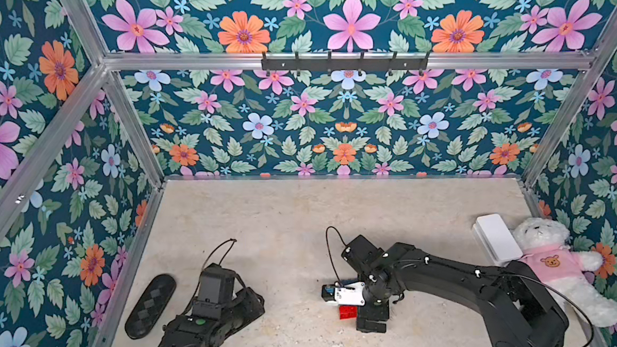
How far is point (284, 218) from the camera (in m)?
1.129
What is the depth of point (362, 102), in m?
1.062
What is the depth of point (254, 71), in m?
0.988
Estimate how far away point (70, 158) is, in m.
0.868
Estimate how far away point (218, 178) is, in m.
1.264
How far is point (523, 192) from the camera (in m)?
1.205
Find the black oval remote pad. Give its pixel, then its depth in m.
(159, 293), 0.942 m
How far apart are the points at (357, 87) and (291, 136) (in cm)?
24.5
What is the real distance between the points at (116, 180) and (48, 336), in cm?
42.9
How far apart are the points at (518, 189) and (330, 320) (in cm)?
73.0
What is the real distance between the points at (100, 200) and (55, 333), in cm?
33.4
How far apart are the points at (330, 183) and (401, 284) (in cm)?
58.9
